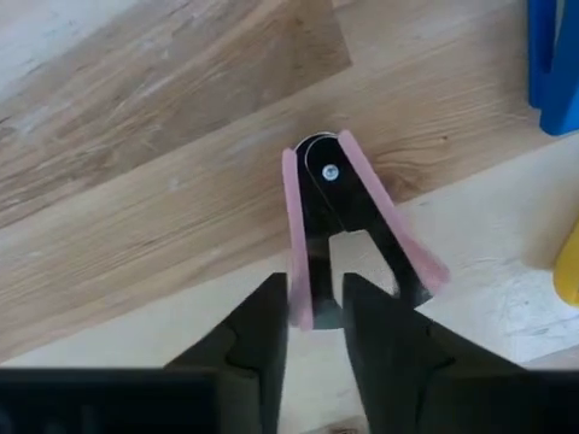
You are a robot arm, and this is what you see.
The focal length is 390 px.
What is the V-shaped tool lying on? It is lying on a wooden surface.
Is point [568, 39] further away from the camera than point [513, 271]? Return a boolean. False
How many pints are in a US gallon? There are 8 pints in a US gallon.
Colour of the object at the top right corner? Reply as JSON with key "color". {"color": "blue"}
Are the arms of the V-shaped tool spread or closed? Spread open
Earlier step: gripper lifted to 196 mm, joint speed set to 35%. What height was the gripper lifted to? 196 mm
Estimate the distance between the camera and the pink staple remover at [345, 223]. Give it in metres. 0.104
